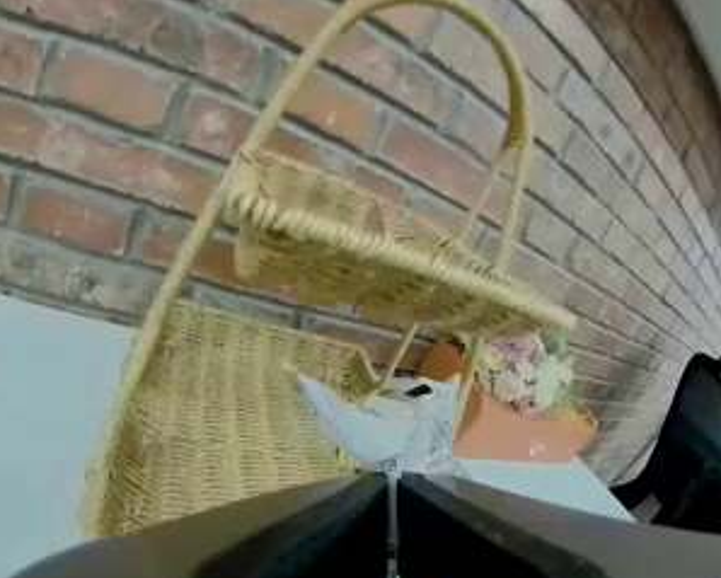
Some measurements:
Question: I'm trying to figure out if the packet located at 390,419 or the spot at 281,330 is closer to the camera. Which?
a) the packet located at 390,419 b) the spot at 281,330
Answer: a)

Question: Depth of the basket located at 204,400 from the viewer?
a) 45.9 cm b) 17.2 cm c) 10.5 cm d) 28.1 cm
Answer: d)

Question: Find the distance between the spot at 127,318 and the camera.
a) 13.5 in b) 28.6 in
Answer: a)

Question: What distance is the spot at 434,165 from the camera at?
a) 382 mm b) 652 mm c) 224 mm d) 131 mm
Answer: a)

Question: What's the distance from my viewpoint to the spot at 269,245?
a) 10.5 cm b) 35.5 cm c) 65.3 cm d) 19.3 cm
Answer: a)

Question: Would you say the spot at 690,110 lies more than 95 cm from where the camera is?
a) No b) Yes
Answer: a)

